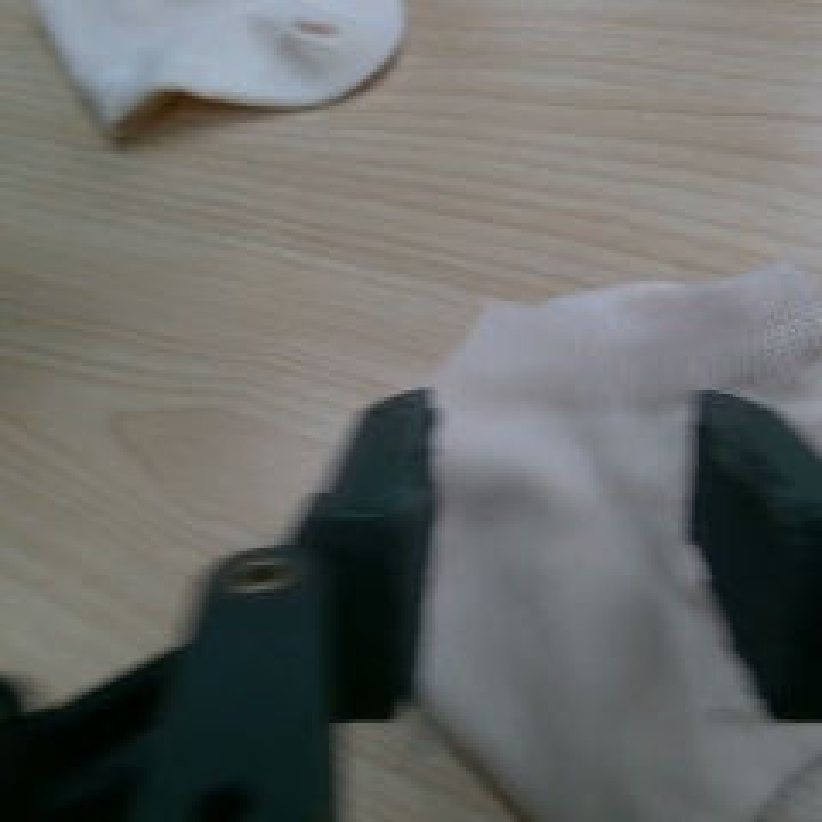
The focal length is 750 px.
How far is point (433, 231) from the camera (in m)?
0.175
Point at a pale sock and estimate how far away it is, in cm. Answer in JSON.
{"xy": [251, 53], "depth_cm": 21.4}
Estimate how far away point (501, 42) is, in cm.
21.0
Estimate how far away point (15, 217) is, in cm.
19.9
